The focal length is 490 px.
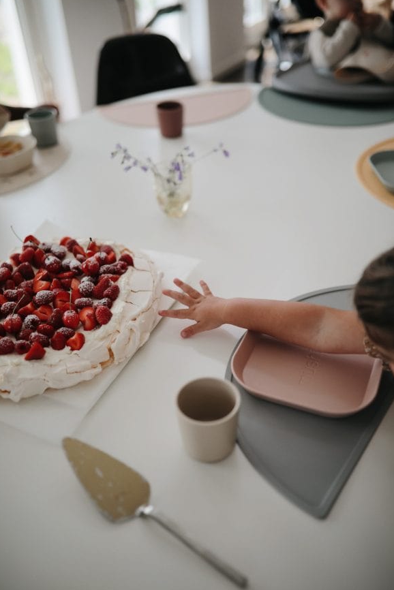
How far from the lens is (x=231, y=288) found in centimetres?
112

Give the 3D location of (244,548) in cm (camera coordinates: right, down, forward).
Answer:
(6, 34, 66)

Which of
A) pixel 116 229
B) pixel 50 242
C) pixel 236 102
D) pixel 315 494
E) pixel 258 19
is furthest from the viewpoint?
pixel 258 19

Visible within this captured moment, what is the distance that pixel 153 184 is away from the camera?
5.03 ft

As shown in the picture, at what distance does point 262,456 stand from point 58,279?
556 millimetres

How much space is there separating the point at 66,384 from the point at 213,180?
3.02 feet

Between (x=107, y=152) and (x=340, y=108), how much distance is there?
942 mm

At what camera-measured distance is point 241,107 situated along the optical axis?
6.61ft

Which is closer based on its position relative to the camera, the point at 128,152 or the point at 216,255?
the point at 216,255

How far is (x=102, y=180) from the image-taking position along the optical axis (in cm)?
161

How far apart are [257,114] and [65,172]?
817 millimetres

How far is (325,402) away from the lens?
0.84m

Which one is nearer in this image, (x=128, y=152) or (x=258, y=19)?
(x=128, y=152)

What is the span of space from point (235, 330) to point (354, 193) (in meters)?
0.69

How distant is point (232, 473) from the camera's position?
752 mm

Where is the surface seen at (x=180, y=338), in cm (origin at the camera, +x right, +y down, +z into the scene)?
(-3, 9, 100)

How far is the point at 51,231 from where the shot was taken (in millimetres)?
1306

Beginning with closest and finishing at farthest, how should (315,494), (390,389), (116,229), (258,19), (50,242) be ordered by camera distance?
(315,494), (390,389), (50,242), (116,229), (258,19)

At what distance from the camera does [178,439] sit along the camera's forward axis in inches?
31.9

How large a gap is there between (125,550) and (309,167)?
1.30 meters

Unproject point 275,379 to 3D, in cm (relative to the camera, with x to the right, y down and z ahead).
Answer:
(14, 15, 89)

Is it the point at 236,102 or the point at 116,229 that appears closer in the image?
the point at 116,229

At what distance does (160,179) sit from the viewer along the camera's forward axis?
1352 millimetres
